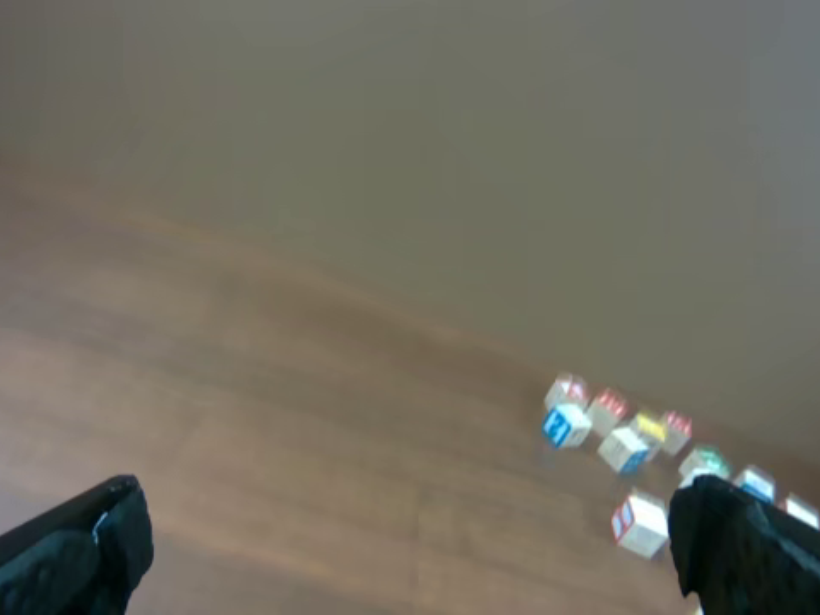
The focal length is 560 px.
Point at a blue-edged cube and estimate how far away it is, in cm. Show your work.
Position in the image: (568, 426)
Endpoints: (544, 425), (590, 425)
Apparent span = 590 - 544 = 46 px
Physical span ≈ 4.3 cm
Depth = focal length · physical span / apparent span = 560 · 4.3 / 46 = 52.3 cm
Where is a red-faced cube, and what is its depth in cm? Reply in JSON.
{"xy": [568, 392], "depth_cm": 57.0}
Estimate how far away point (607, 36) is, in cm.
53.1
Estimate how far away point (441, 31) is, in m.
0.53
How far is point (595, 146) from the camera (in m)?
0.58
